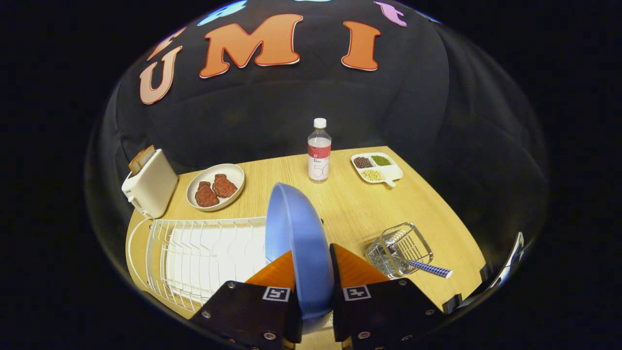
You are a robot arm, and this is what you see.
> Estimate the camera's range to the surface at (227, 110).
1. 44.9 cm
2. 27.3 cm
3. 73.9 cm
1.
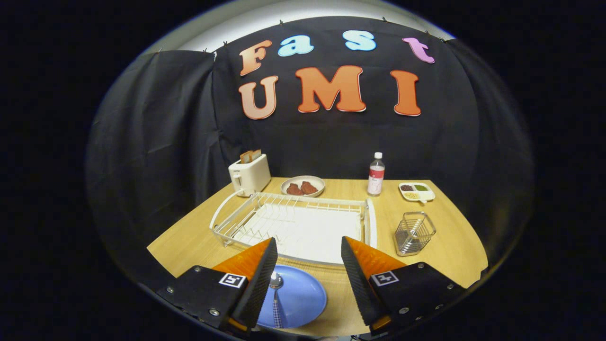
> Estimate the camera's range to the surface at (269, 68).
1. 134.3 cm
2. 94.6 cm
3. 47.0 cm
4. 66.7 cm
4.
